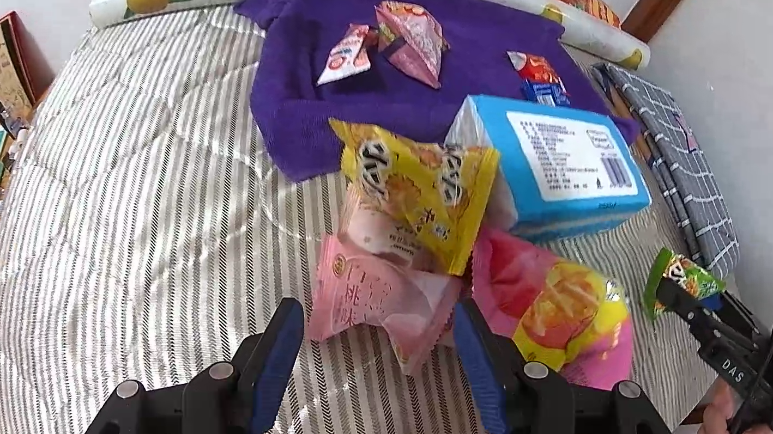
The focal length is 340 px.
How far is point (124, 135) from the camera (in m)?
0.195
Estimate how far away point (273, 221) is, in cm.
19.3
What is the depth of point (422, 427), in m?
0.156
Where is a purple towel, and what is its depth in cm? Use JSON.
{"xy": [479, 30], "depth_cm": 33.9}
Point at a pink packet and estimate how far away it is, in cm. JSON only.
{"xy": [361, 288], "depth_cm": 15.3}
